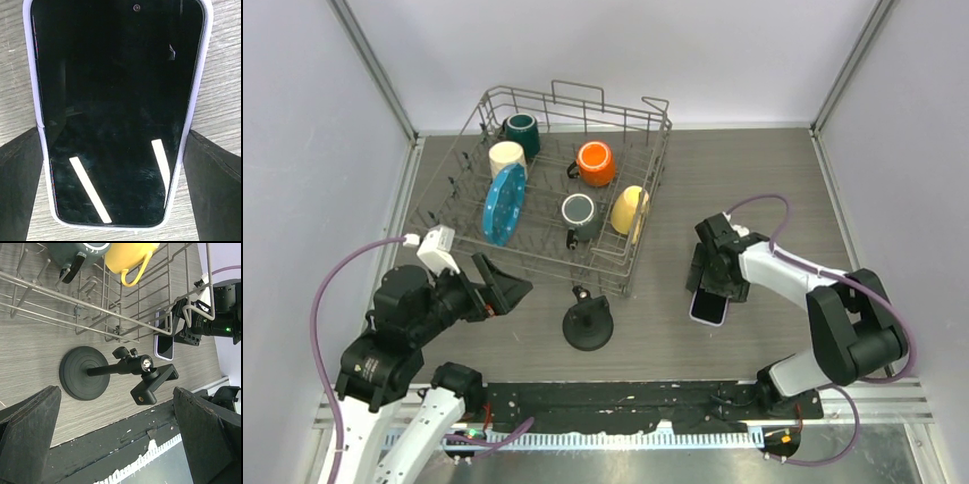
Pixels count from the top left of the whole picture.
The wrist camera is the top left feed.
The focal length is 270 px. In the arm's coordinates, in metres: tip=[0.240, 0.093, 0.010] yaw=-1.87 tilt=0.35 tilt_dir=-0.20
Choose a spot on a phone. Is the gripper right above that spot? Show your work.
Phone: at (116, 96)
Going straight down, the gripper lands at: (111, 135)
Offset right in the picture: about 0.002 m
Offset up in the picture: about 0.030 m
Picture right, in the arm's axes = (cos(yaw), sin(yaw)) = (cos(-1.87), sin(-1.87)) = (-0.295, -0.956)
Picture up, in the arm's axes = (-sin(yaw), cos(yaw)) = (0.956, -0.295)
Move = offset right * picture right + offset up * picture up = 0.002 * (-0.295, -0.956) + 0.030 * (0.956, -0.295) = (0.028, -0.011) m
New position = tip + move = (0.240, 0.093) + (0.028, -0.011) = (0.268, 0.082) m
Length of the move = sqrt(0.028^2 + (-0.011)^2) = 0.030 m
Lined up (within 0.02 m)? 0.030 >= 0.02, so no
